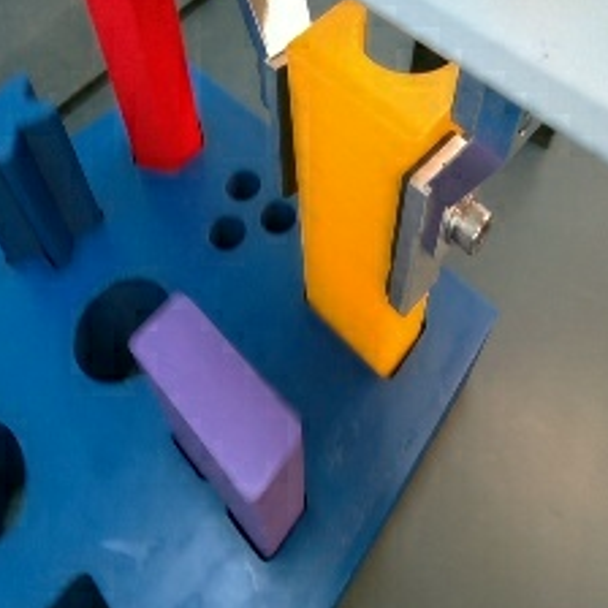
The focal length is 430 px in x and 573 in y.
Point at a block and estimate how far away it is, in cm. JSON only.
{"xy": [131, 6], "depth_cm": 17.8}
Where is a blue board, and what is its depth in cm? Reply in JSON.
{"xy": [109, 498], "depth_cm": 15.4}
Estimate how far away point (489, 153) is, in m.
0.094
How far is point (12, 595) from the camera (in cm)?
13.9
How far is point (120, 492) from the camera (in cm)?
15.5
